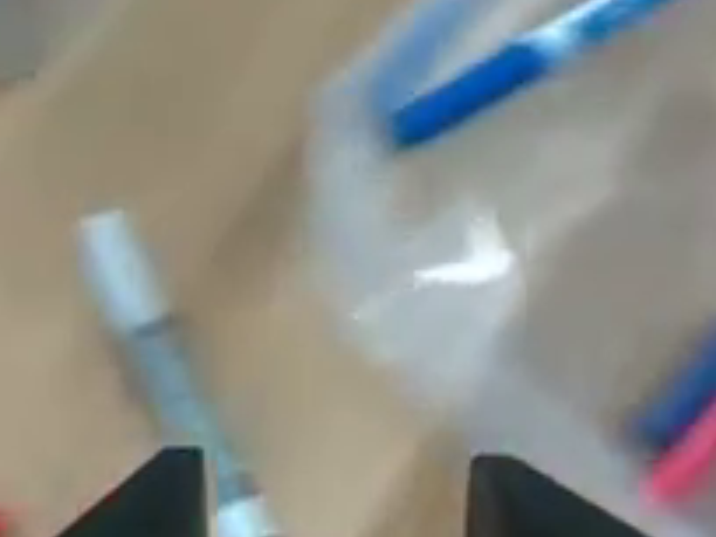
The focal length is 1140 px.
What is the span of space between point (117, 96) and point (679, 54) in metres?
0.161

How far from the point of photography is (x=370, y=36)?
31.8 centimetres

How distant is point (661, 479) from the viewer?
0.293 meters

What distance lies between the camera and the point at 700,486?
0.303 meters

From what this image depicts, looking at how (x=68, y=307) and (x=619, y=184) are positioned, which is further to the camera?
(x=619, y=184)

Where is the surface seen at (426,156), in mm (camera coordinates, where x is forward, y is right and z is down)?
(313, 18, -30)

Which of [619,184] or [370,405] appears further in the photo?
[619,184]

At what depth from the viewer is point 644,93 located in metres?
0.333

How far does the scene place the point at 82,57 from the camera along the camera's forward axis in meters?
0.297

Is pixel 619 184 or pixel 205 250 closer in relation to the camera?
pixel 205 250

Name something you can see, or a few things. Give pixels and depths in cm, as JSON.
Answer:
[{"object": "white-barrelled marker", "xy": [156, 359], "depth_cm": 27.4}]

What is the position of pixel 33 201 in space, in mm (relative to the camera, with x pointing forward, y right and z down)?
(285, -83, -17)

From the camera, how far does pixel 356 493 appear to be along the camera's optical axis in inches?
11.25

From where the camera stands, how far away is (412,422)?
11.56 inches

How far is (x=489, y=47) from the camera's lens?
325mm

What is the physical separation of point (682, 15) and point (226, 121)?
0.139 meters

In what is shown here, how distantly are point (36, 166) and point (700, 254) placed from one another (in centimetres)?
18.2
